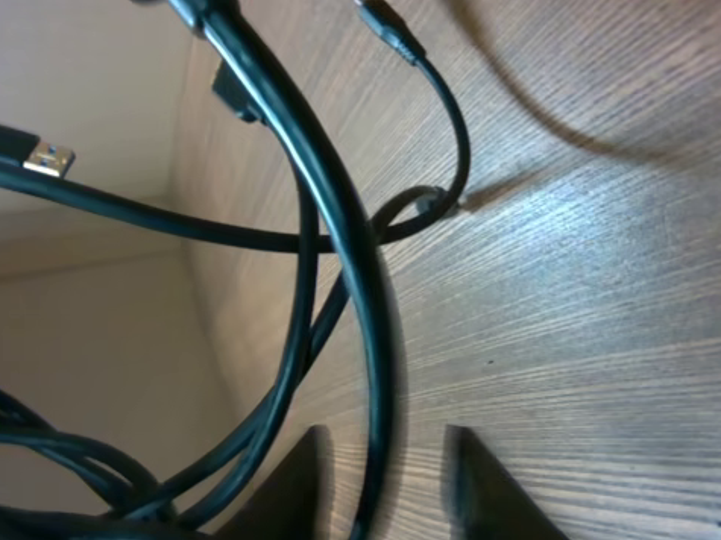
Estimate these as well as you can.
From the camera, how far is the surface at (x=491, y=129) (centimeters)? 22.6 centimeters or so.
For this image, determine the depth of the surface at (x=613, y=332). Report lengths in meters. Roughly 0.192 meters from the viewpoint.
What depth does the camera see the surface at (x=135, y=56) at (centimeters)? 61.4 centimeters.
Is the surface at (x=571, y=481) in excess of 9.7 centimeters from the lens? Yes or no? yes
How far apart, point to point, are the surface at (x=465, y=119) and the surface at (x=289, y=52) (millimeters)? Around 209 millimeters, point to point.
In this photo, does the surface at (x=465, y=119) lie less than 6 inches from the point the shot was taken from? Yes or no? no
